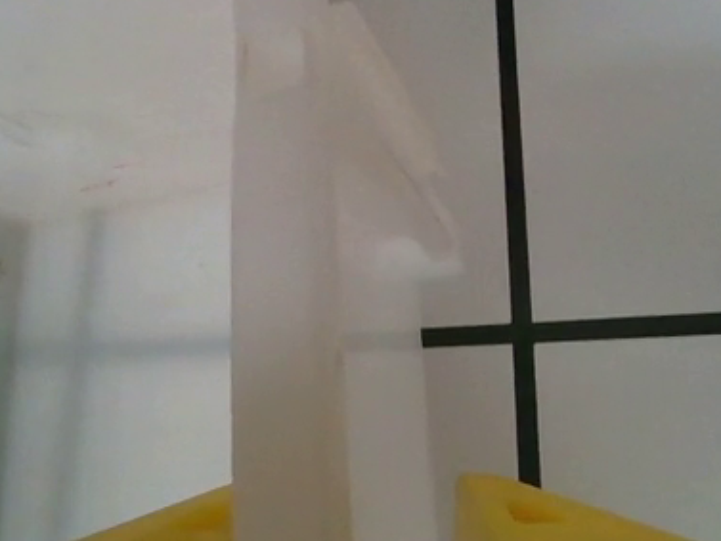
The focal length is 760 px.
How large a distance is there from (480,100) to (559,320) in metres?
0.049

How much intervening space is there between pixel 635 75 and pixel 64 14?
0.347 feet

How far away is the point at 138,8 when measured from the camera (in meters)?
0.104

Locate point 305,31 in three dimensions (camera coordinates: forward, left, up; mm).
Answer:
(76, 6, 24)

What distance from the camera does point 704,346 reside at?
13.2 cm

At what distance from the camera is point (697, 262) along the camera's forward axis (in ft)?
0.445

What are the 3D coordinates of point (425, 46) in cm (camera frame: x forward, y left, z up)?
(16.6, -1.4, 5.0)

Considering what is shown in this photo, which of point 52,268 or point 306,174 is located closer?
point 306,174

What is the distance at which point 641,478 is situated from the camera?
0.426 ft

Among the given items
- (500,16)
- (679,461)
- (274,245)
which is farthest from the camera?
(500,16)

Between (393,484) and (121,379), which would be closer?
(393,484)

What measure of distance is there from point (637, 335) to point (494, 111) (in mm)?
54

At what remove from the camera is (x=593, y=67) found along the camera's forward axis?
0.497ft

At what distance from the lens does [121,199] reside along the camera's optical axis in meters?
0.174

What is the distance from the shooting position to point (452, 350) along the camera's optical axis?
145 mm

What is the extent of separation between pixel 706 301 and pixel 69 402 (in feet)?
0.437

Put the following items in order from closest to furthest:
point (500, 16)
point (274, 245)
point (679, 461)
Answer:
1. point (274, 245)
2. point (679, 461)
3. point (500, 16)

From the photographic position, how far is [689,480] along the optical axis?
0.127 m

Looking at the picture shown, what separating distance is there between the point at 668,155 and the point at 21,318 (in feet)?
0.483

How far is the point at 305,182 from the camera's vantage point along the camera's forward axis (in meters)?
0.071

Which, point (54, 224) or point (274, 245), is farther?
point (54, 224)

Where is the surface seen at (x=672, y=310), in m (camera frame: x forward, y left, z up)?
(0.135, -0.055, -0.007)

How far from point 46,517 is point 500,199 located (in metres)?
0.117
